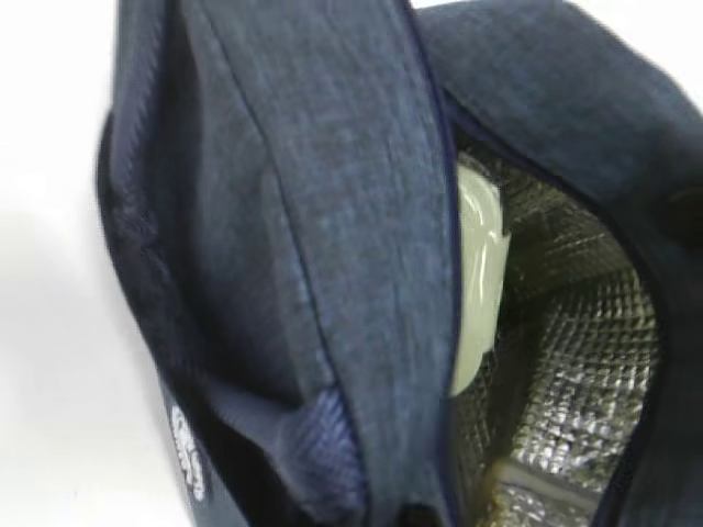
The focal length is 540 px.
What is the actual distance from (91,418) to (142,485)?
0.143 feet

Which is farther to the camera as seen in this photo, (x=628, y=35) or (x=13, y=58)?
(x=628, y=35)

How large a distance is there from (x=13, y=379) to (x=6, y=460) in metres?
0.04

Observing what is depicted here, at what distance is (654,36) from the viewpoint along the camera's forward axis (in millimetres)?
466

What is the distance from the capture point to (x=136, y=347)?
30.1 cm

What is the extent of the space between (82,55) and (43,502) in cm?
26.7

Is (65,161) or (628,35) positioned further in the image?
(628,35)

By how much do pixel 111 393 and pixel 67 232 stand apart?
0.319 ft

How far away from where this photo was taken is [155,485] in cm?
27.9

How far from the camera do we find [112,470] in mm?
278

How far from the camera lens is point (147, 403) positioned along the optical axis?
292mm

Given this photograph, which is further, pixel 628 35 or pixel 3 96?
pixel 628 35

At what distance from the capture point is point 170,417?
0.29 meters

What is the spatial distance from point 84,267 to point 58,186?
0.05 meters

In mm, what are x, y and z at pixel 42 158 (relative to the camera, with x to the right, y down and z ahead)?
(-185, -52, 327)

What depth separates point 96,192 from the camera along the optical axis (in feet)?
0.98

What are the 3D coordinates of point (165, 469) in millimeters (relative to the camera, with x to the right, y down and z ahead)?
(-97, 116, 283)

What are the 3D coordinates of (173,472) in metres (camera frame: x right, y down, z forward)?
(-0.093, 0.118, 0.283)

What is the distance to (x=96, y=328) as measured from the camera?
30.0 cm

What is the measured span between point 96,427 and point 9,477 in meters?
0.04

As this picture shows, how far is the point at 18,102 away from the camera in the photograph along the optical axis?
33.6 cm
